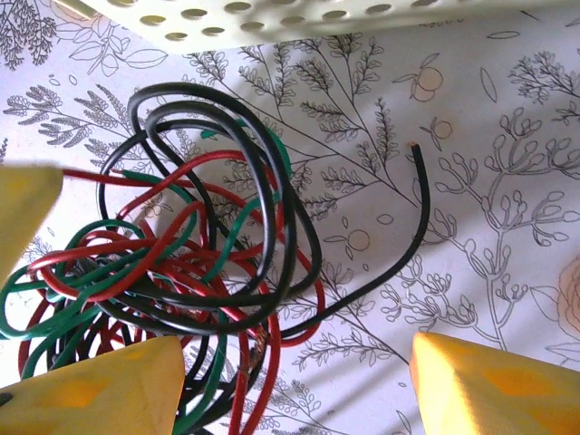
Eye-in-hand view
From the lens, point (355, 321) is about 15.1 cm away.
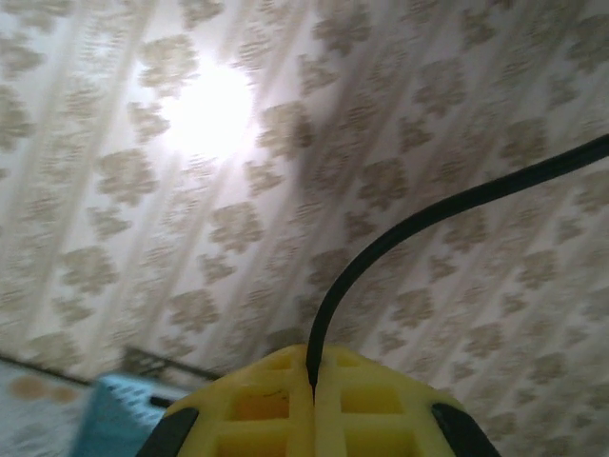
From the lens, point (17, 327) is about 47.7 cm away.
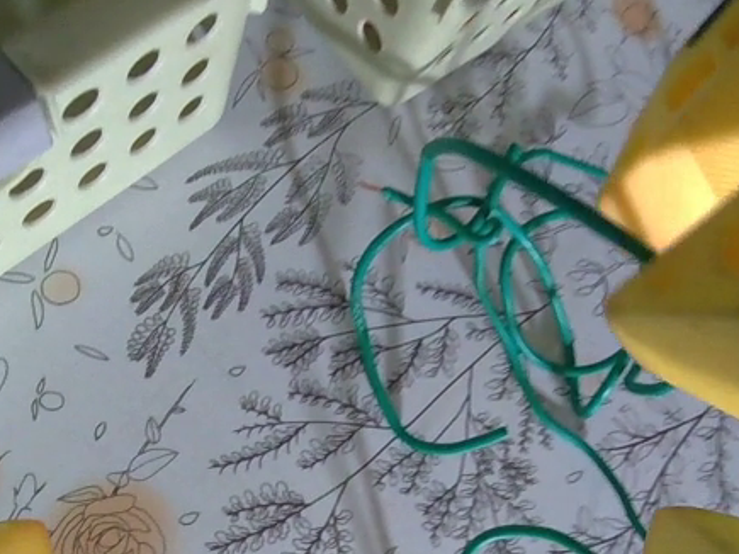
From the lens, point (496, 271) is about 20.0 cm away.
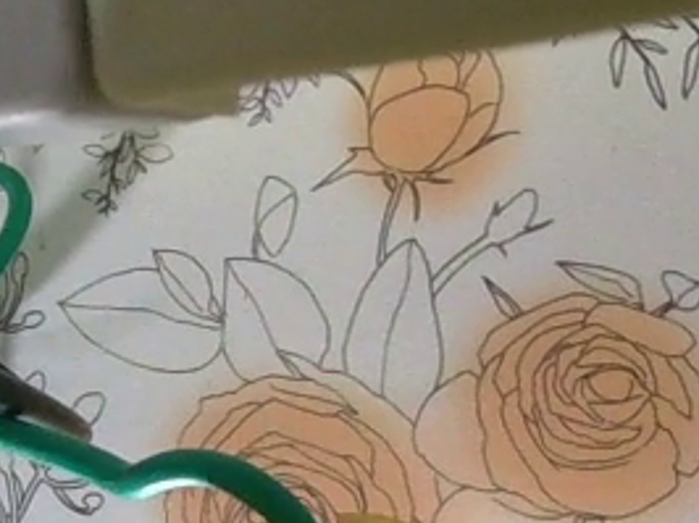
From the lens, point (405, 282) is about 12.6 cm away.
